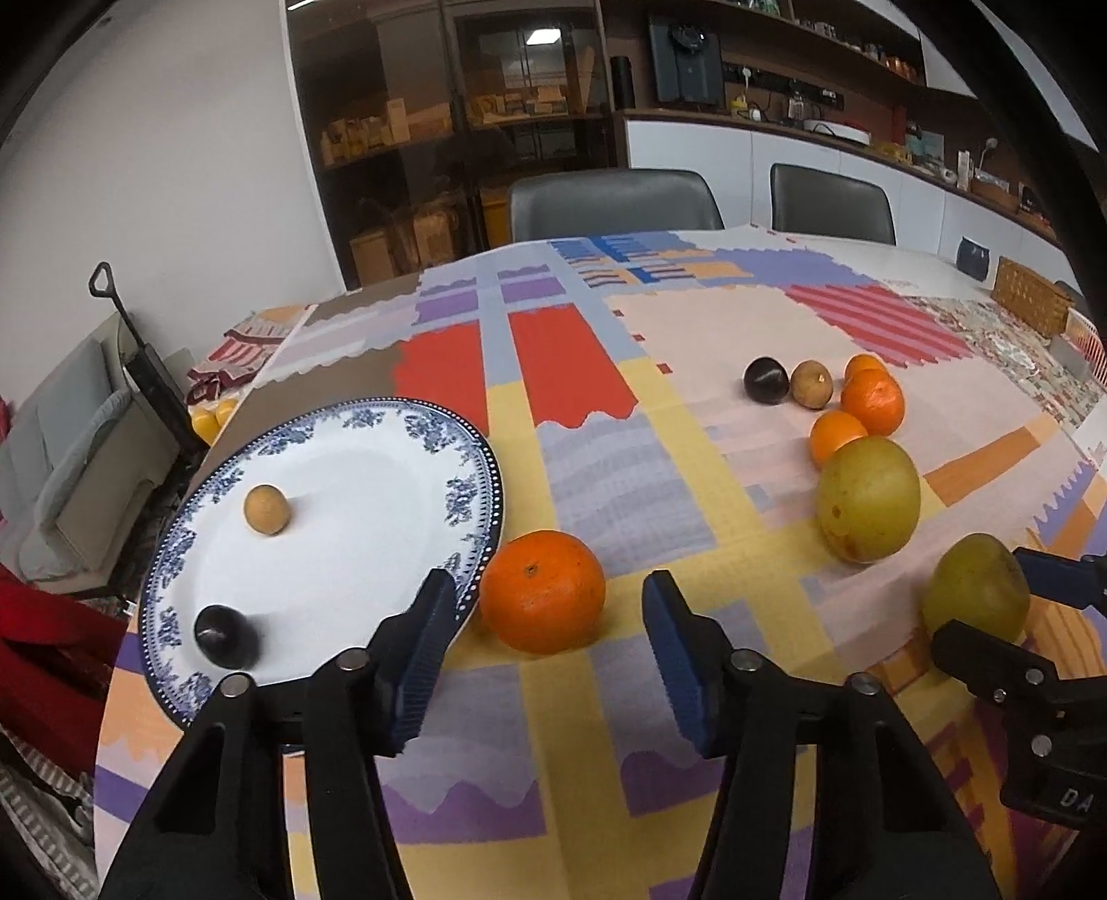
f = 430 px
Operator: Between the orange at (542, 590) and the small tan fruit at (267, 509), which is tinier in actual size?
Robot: the small tan fruit
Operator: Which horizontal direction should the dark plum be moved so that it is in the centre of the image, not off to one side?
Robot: right
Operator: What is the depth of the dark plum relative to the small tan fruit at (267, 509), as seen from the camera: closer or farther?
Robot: closer
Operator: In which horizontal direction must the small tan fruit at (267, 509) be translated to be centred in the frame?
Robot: right
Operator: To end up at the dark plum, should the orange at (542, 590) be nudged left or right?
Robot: left
